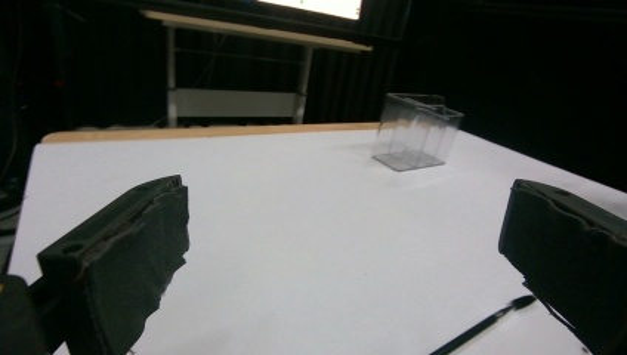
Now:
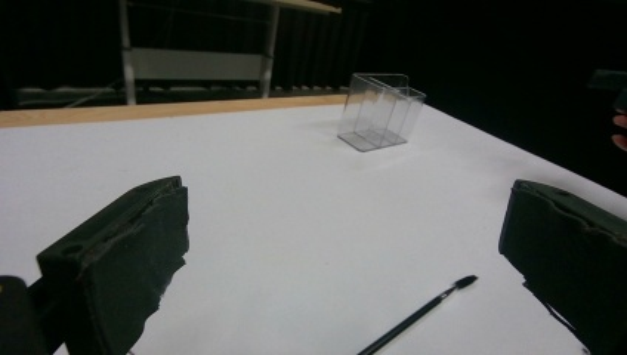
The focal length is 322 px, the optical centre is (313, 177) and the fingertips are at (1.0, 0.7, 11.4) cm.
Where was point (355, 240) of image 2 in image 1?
[394, 253]
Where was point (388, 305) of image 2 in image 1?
[435, 320]
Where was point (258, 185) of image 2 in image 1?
[291, 199]
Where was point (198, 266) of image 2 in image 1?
[229, 273]
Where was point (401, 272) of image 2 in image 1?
[447, 288]
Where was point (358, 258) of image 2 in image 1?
[399, 270]
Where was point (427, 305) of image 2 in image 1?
[481, 324]
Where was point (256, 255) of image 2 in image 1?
[289, 264]
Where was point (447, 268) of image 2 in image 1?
[497, 285]
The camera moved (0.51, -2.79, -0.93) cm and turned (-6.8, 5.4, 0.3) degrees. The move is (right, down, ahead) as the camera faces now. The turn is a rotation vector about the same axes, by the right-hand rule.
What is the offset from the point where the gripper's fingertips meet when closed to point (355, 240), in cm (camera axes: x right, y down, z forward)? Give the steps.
In image 1: (394, 253)
Lens distortion: small
Without the rotation = (394, 253) rotated by (6.8, -5.4, -0.3) degrees = (361, 212)
Disparity in y = 212 - 240 = -28 px
Pixels from centre = 212 - 177 = 35 px
Depth = (focal length * move down - pixels from centre * move ahead) / disparity = (322 * (-2.79) - 35 * (-0.93)) / (-28) = (-898.38 - (-32.55)) / (-28) = -865.83 / (-28) = 30.9 cm
Right of the camera = (x - centre x) * depth / focal length = (355 - 313) * 30.9 / 322 = 4.0 cm
Down from the camera = (y - centre y) * depth / focal length = (240 - 177) * 30.9 / 322 = 6.0 cm
Offset = (right, down, depth) - fingertips = (4.0, 6.0, 30.9) - (1.0, 0.7, 11.4) = (3.0, 5.3, 19.5) cm
Between the fingers? no
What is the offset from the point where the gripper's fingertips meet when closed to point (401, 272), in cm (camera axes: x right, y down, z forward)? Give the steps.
In image 1: (447, 288)
Lens distortion: small
Without the rotation = (447, 288) rotated by (6.8, -5.4, -0.3) degrees = (409, 243)
Disparity in y = 243 - 272 = -29 px
Pixels from centre = 243 - 177 = 66 px
Depth = (focal length * move down - pixels from centre * move ahead) / disparity = (322 * (-2.79) - 66 * (-0.93)) / (-29) = (-898.38 - (-61.38)) / (-29) = -837 / (-29) = 28.9 cm
Right of the camera = (x - centre x) * depth / focal length = (401 - 313) * 28.9 / 322 = 7.9 cm
Down from the camera = (y - centre y) * depth / focal length = (272 - 177) * 28.9 / 322 = 8.5 cm
Offset = (right, down, depth) - fingertips = (7.9, 8.5, 28.9) - (1.0, 0.7, 11.4) = (6.9, 7.8, 17.5) cm
Between the fingers? no
